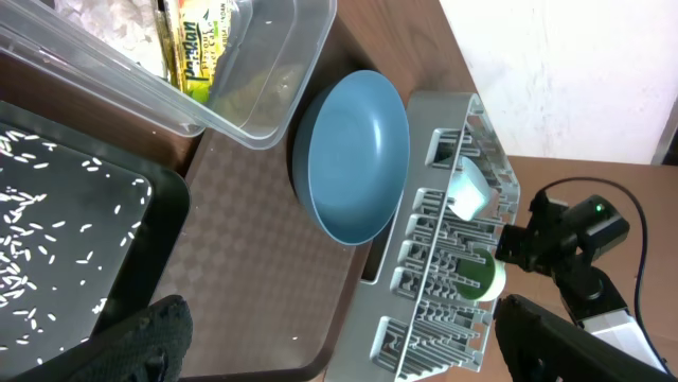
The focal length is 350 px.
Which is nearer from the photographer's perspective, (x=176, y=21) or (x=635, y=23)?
(x=176, y=21)

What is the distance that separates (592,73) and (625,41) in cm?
8.8

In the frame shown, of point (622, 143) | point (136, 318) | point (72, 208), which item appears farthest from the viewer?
point (622, 143)

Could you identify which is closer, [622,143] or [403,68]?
[403,68]

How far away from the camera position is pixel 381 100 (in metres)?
0.436

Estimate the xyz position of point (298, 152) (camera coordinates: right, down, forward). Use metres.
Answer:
(-0.044, -0.040, 0.352)

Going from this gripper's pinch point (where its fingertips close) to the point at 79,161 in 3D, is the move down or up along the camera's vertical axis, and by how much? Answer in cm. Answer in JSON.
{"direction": "up", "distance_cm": 5.4}

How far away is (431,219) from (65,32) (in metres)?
0.433

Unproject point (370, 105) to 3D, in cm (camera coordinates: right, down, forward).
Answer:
(3.7, -11.0, 43.9)

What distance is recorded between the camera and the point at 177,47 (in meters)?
0.235

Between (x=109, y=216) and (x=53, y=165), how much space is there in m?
0.048

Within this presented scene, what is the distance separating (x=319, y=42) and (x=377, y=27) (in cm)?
26.3

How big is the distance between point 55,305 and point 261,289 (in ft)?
0.584

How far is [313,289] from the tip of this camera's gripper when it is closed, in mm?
353

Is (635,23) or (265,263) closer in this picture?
(265,263)

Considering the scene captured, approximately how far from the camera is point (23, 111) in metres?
0.191

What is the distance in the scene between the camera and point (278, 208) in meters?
0.370

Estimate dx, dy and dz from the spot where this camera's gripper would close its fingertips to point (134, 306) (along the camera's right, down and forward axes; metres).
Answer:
(-0.148, 0.048, 0.150)

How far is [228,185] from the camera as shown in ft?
1.039

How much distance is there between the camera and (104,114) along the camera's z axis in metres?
0.233

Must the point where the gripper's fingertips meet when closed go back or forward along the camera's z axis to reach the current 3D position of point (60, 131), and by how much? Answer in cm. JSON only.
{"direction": "forward", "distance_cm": 11.1}

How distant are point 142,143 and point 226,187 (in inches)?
3.20

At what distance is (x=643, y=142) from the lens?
0.805 metres

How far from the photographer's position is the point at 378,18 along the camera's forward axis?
18.38 inches

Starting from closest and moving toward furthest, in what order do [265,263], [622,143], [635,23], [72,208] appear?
1. [72,208]
2. [265,263]
3. [635,23]
4. [622,143]

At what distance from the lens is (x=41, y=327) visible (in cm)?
22.3

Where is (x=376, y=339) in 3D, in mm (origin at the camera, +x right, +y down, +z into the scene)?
(48, 201, 469)
